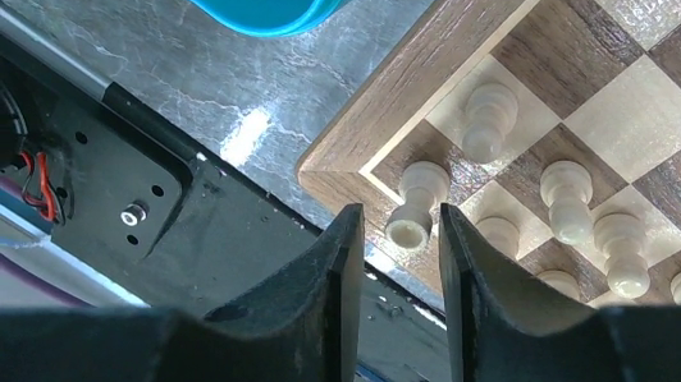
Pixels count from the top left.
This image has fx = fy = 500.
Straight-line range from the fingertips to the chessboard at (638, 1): 9 cm.
